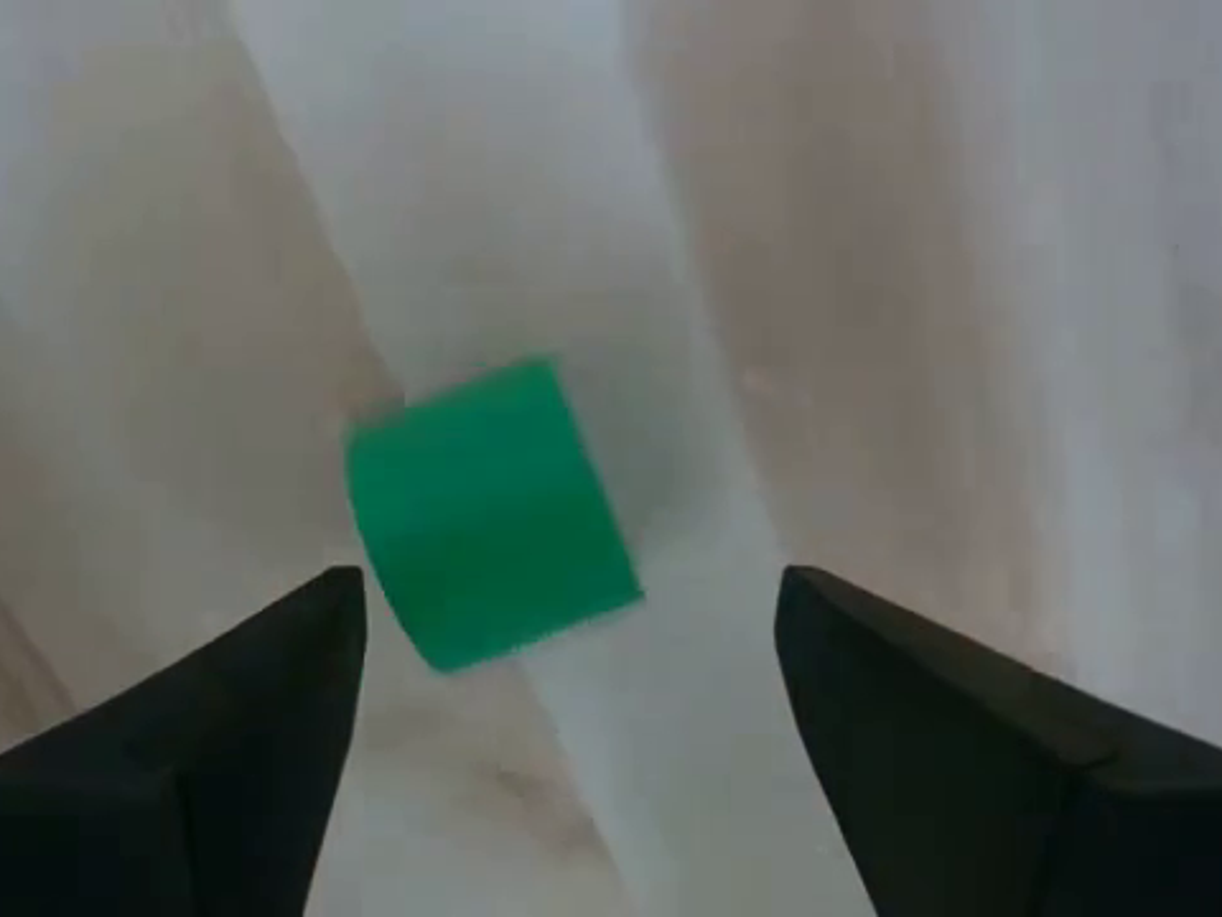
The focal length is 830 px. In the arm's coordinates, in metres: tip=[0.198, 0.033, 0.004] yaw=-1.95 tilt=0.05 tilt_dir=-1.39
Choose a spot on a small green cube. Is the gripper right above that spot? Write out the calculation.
Small green cube: pixel (487, 518)
Going straight down, the gripper lands at: (577, 603)
Error right in the picture ~ -0.011 m
Error up in the picture ~ 0.015 m
Picture right, in the arm's axes = (cos(yaw), sin(yaw)) = (cos(-1.95), sin(-1.95)) = (-0.370, -0.929)
Picture up, in the arm's axes = (-sin(yaw), cos(yaw)) = (0.929, -0.370)
Move = error right * picture right + error up * picture up = -0.011 * (-0.370, -0.929) + 0.015 * (0.929, -0.370) = (0.018, 0.005) m
Goal = tip + move = (0.198, 0.033) + (0.018, 0.005) = (0.216, 0.038) m
Length of the move = sqrt(0.018**2 + 0.005**2) = 0.019 m
Lined up (within 0.02 m)? 0.019 < 0.02, so yes
